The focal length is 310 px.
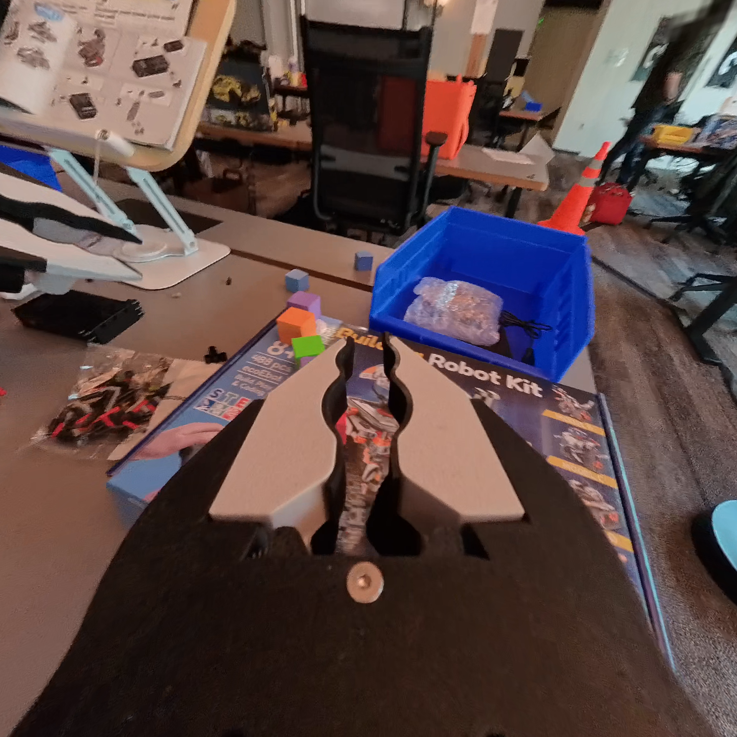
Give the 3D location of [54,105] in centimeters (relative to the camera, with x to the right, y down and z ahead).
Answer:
(-37.0, -31.0, 36.4)

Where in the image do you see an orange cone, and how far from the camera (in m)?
(574, 199), 2.572 m

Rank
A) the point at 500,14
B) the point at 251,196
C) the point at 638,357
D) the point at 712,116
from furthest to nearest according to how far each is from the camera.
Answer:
the point at 500,14, the point at 712,116, the point at 251,196, the point at 638,357

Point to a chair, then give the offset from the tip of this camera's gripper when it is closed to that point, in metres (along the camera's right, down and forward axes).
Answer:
[367,139], offset (-0.006, -0.913, 1.102)

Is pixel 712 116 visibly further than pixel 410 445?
Yes

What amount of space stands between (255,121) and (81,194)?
1.428 metres

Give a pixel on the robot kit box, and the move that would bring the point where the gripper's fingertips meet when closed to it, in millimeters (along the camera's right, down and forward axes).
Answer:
(498, 387), offset (116, 31, 124)

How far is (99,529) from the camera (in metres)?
0.221

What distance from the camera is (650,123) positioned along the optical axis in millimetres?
3420

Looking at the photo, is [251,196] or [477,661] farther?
[251,196]

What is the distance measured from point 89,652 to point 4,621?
0.247 meters

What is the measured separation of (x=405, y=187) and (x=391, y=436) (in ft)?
4.593

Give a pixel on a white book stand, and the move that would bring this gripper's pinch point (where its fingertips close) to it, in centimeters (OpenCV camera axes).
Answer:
(179, 263), offset (-30.3, -15.4, 34.4)

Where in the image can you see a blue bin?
[566,279]

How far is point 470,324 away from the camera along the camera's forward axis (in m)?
0.368

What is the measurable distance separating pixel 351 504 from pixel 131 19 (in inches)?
22.81

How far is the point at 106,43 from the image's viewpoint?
0.360 m

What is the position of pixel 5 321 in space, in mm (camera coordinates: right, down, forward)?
(-435, -57, 371)

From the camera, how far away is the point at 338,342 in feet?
0.405

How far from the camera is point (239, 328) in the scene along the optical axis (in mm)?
398

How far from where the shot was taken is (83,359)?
0.338m

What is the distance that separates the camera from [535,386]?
0.281 metres

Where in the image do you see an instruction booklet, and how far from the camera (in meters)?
[99, 68], 0.358 meters
